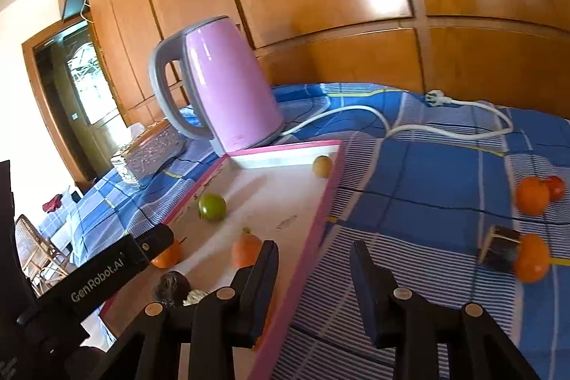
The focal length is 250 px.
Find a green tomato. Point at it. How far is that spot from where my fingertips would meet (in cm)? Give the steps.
Where the fingertips would meet: pixel (315, 248), depth ~ 12.9 cm
Green tomato: pixel (211, 204), depth ~ 26.4 cm
Ahead = object depth - fingertip depth = 26.4 - 12.9 = 13.5 cm
Right of the fingertips ~ -11.8 cm
Down from the fingertips ~ -0.9 cm
Total distance = sqrt(ahead**2 + right**2 + down**2) = sqrt(13.5**2 + (-11.8)**2 + (-0.9)**2) = 18.0 cm
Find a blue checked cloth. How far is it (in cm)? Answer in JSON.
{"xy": [423, 197], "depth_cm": 23.0}
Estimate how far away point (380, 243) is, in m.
0.20
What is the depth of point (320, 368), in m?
0.12
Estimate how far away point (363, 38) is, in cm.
40.1
